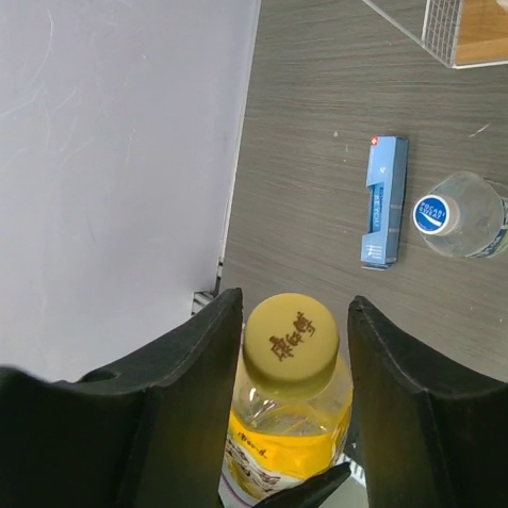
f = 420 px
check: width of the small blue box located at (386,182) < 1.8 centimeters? no
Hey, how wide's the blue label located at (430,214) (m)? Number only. 0.023
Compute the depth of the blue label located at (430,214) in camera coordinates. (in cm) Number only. 30.6
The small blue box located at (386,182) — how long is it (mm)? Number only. 166
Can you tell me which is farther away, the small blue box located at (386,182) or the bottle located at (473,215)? small blue box
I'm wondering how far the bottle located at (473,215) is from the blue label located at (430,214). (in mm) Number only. 35
